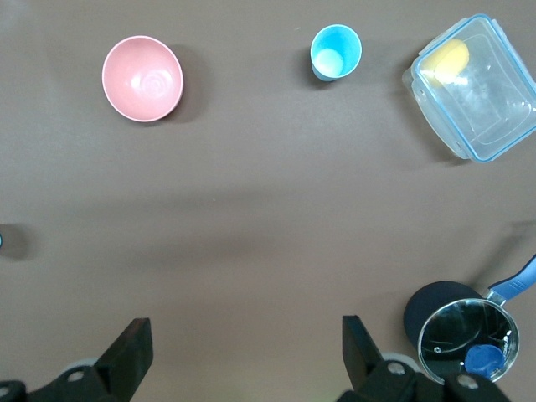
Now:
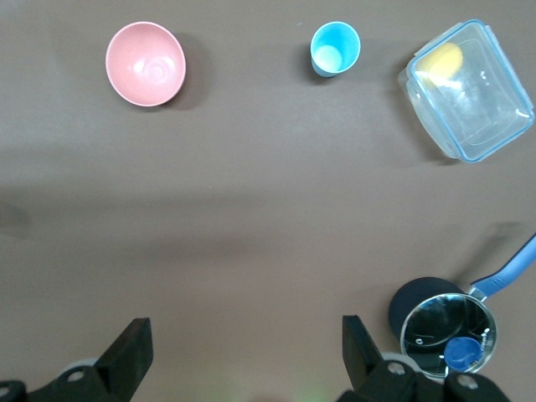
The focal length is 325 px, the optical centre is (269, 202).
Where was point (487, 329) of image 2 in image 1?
[508, 332]
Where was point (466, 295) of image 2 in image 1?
[485, 300]
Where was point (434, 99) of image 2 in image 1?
[441, 98]
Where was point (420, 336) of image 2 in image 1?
[437, 343]
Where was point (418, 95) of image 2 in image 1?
[424, 95]
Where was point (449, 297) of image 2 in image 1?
[466, 303]
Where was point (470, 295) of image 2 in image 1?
[488, 299]
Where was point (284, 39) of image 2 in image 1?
[282, 45]
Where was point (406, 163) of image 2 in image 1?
[415, 166]
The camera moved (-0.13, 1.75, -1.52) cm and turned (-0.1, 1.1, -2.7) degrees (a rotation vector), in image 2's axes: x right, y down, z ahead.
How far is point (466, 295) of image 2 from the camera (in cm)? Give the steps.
Match in image 1: (485, 300)
Lens distortion: small
Without the rotation = (485, 300) rotated by (0.1, -1.1, 2.7) degrees = (471, 308)
Parallax in y = 308 - 295 = 13 px
Pixels from centre = 308 - 202 = 106 px
Depth = (focal length × move down - pixels from centre × move ahead) / parallax = (325 × 1.75 - 106 × (-1.52)) / 13 = (568.75 - (-161.12)) / 13 = 729.87 / 13 = 56.1 cm
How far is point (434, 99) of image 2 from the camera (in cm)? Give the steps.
Match in image 1: (441, 98)
Lens distortion: small
Without the rotation = (441, 98) rotated by (0.1, -1.1, 2.7) degrees = (438, 106)
Parallax in y = 106 - 99 = 7 px, too small to triangulate
Depth ≈ 53.1 cm
